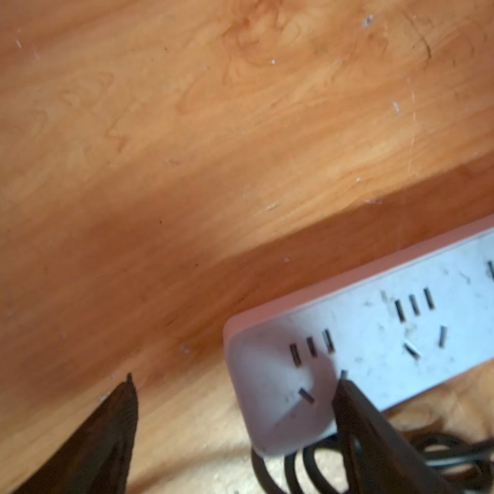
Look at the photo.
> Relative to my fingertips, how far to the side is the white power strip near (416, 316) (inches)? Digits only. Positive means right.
2.6
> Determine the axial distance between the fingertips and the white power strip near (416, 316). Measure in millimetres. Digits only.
17
